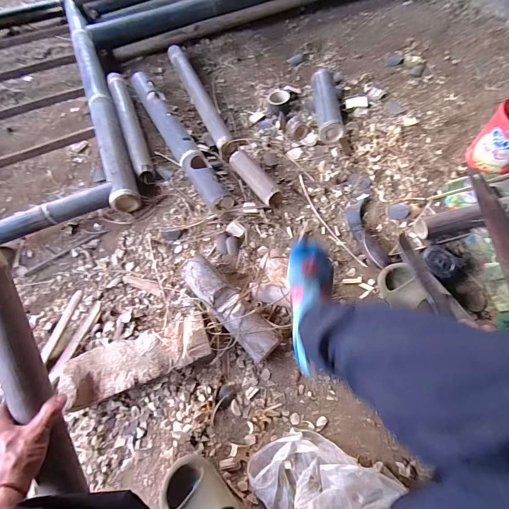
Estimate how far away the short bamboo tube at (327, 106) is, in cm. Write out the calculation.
Edge pixels: (320, 69), (334, 144)
Real size ≈ 24.4 cm
Size in the image = sqrt((334 - 320)^2 + (144 - 69)^2) = 76 px
Focal length ≈ 310 px
Distance from the camera = focal length * real size / size in the image = 310 * 24.4 / 76 = 99.5 cm
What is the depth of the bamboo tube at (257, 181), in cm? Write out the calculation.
Edge pixels: (232, 153), (274, 199)
Real size ≈ 17.3 cm
Size in the image = sqrt((274 - 232)^2 + (199 - 153)^2) = 62 px
Distance from the camera = focal length * real size / size in the image = 310 * 17.3 / 62 = 86.5 cm
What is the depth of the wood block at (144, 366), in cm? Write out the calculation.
Edge pixels: (57, 391), (205, 329)
Real size ≈ 33.4 cm
Size in the image = sqrt((205 - 57)^2 + (391 - 329)^2) = 160 px
Distance from the camera = focal length * real size / size in the image = 310 * 33.4 / 160 = 64.7 cm
